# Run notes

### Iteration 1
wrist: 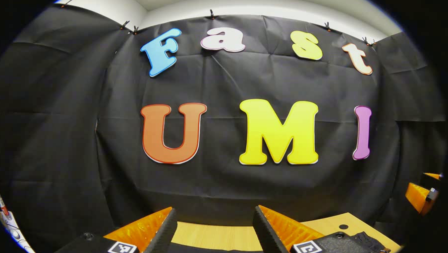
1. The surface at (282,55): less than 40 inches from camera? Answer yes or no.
yes
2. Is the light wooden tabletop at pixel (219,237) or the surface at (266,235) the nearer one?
the surface at (266,235)

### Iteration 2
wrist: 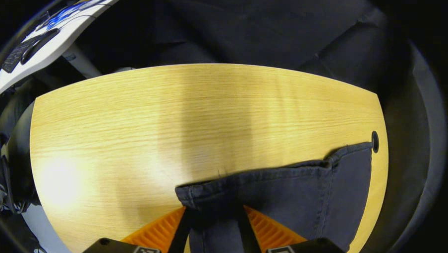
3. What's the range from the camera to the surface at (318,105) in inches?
roughly 8.2 inches
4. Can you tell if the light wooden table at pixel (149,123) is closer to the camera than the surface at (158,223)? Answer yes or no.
no
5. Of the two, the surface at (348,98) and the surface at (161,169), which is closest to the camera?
the surface at (161,169)
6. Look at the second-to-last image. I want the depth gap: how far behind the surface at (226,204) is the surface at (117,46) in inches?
roughly 4.4 inches
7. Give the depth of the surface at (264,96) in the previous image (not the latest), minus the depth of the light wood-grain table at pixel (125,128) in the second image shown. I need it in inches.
20.7 inches
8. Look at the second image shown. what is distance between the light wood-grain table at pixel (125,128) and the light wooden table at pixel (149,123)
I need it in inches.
roughly 1.1 inches
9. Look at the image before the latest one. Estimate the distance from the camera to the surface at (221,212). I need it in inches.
roughly 24.0 inches
